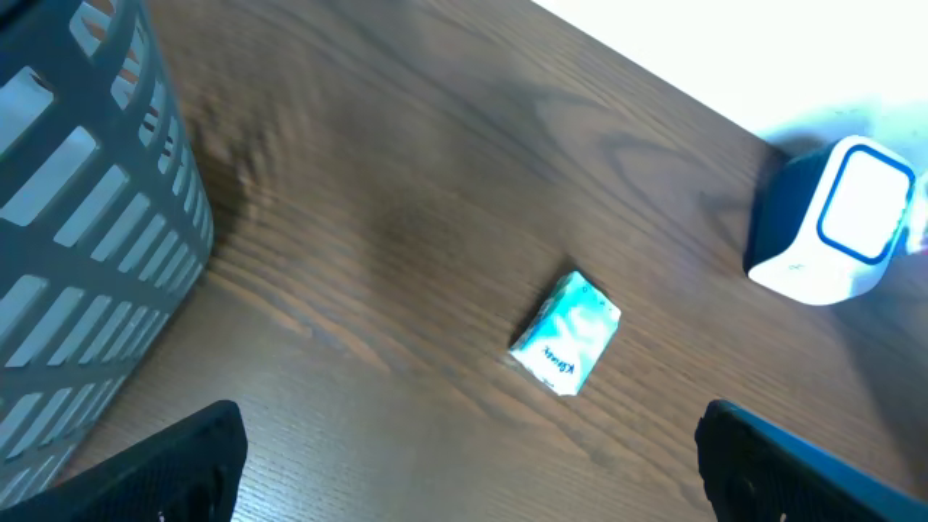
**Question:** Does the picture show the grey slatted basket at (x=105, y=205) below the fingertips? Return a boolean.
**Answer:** false

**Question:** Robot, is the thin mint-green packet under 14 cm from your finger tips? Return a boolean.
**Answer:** false

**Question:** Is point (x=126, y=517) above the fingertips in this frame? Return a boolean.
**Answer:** false

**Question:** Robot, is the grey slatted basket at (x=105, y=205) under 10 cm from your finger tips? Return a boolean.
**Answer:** false

